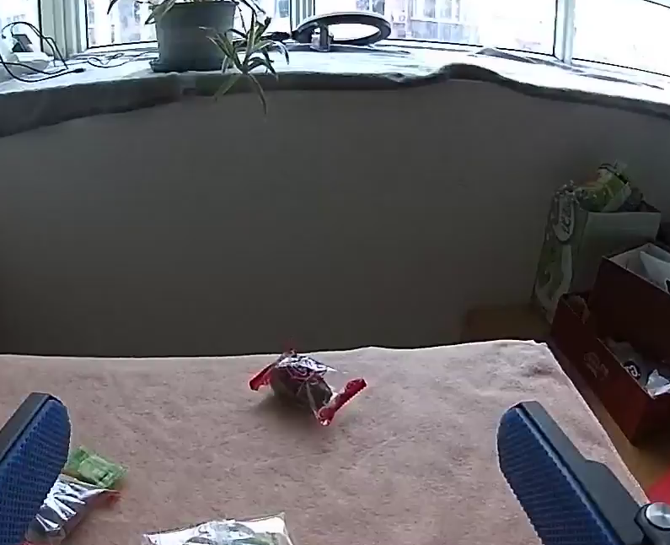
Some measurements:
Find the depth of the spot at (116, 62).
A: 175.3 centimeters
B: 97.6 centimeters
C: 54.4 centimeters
B: 97.6 centimeters
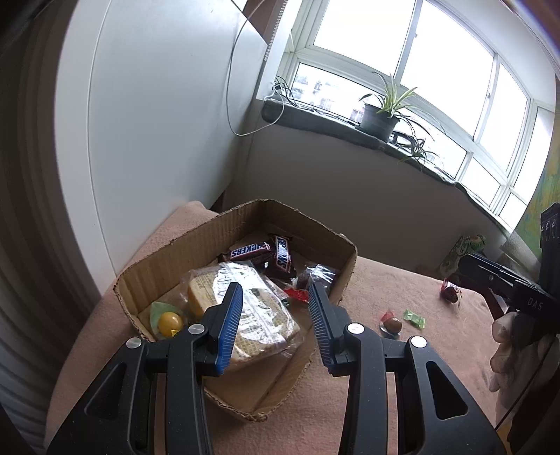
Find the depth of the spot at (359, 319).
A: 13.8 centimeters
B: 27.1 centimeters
B: 27.1 centimeters
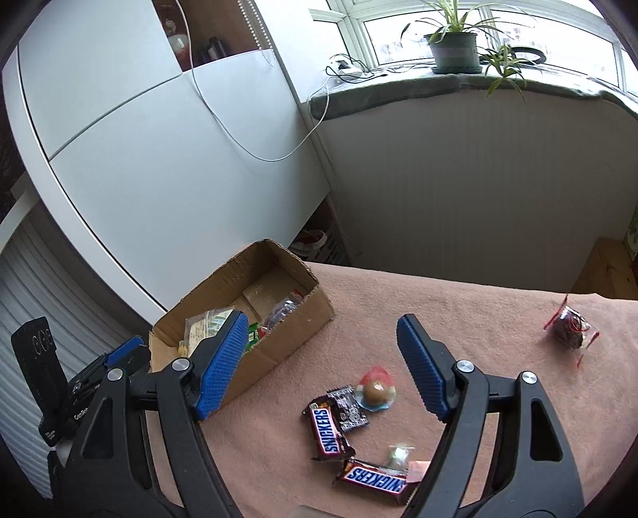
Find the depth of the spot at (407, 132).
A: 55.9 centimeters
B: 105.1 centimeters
A: 55.9 centimeters
